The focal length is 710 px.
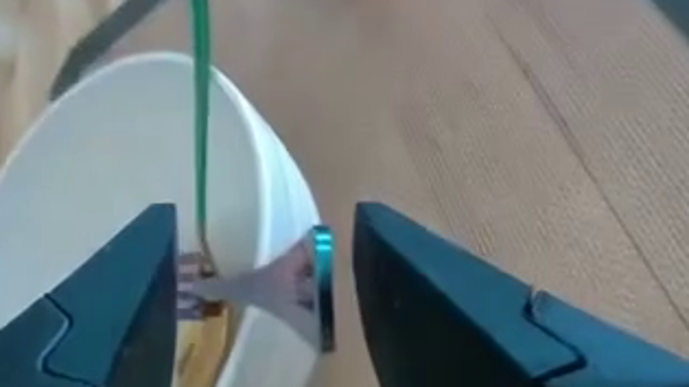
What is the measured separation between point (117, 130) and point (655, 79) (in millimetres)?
178

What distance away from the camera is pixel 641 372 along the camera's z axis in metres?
0.068

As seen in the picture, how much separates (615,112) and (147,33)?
243 millimetres

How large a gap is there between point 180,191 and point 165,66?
60mm

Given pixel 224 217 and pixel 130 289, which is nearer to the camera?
pixel 130 289

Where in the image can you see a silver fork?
(270,291)

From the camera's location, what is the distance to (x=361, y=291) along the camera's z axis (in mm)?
106

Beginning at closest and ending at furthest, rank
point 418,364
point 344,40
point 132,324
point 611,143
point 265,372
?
point 132,324, point 418,364, point 265,372, point 611,143, point 344,40

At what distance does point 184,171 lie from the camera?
0.268 metres

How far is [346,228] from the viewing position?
0.255 m

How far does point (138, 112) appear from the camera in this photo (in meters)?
0.254

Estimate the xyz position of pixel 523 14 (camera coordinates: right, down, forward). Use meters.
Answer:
(0.058, -0.060, 0.246)

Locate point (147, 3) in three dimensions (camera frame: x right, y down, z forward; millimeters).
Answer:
(-110, -106, 379)

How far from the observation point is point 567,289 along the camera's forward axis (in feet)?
0.685

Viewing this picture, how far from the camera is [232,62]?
320mm

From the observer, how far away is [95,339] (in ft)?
0.209

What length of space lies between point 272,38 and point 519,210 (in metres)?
0.140

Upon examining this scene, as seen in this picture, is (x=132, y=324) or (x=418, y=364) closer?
(x=132, y=324)
